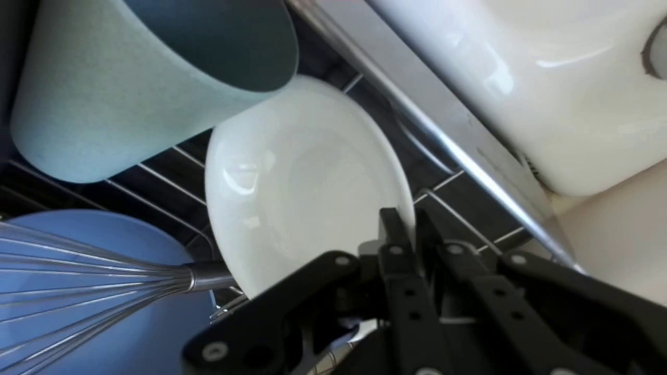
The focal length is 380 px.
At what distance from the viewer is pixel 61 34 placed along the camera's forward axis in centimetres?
13.6

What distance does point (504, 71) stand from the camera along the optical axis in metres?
0.243

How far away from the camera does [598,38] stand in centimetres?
23.0

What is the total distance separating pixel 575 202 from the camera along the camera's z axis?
30.8 centimetres

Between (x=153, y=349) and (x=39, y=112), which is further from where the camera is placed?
(x=153, y=349)

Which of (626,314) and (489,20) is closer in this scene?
(626,314)

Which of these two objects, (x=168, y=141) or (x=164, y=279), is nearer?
(x=168, y=141)

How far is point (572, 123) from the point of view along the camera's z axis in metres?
0.264

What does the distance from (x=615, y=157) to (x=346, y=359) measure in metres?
0.287

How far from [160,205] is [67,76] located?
0.503ft

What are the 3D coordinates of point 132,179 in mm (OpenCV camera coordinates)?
(-144, -7, 273)

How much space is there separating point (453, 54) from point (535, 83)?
0.059 metres

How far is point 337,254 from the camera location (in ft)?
0.400

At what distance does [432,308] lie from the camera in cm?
9.2

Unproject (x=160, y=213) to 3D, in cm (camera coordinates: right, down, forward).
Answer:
(-13.2, 1.8, 29.1)

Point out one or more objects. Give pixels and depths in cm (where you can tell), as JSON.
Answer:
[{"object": "blue bowl", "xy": [119, 229], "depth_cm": 25.0}, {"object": "whisk", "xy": [103, 276]}, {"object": "white plate", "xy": [308, 172]}, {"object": "pale green cup", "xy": [119, 98], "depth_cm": 14.8}]

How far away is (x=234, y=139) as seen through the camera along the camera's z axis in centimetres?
21.5

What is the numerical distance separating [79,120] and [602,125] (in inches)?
12.27
